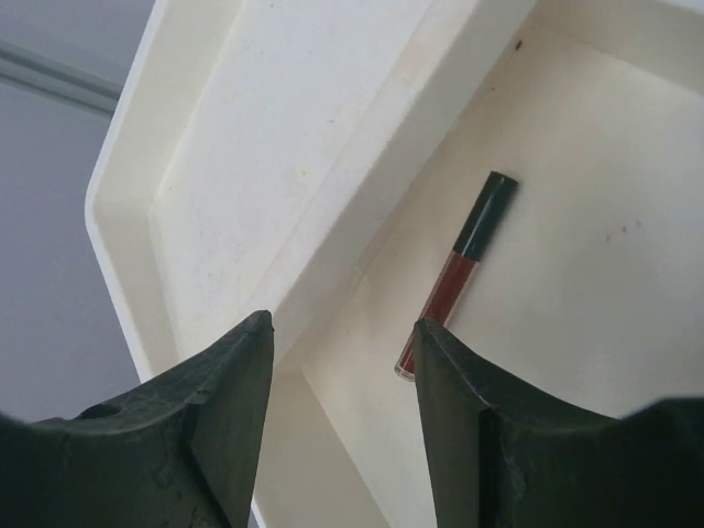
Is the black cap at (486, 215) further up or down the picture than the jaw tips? up
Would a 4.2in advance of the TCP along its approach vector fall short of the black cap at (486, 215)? no
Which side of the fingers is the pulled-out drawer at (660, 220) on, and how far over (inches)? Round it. right by 4in
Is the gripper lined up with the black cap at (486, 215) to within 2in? no
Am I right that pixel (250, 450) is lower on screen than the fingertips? yes
